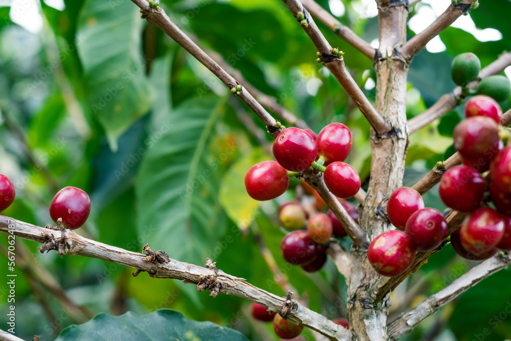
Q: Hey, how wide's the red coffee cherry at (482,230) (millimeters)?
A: I'd put it at 13 mm.
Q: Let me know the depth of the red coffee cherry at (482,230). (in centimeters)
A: I'd say 16.5 cm.
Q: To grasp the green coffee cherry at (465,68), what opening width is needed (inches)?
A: Just about 0.5 in.
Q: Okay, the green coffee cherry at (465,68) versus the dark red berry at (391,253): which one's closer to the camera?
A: The dark red berry, I think.
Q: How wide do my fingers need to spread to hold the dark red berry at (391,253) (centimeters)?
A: The dark red berry at (391,253): about 1.4 cm.
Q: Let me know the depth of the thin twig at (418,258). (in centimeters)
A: About 19.4 cm from the camera.
